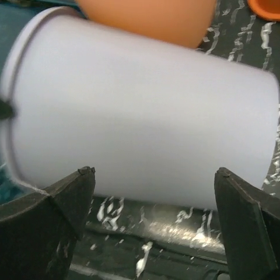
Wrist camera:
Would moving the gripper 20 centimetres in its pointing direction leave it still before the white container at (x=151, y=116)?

no

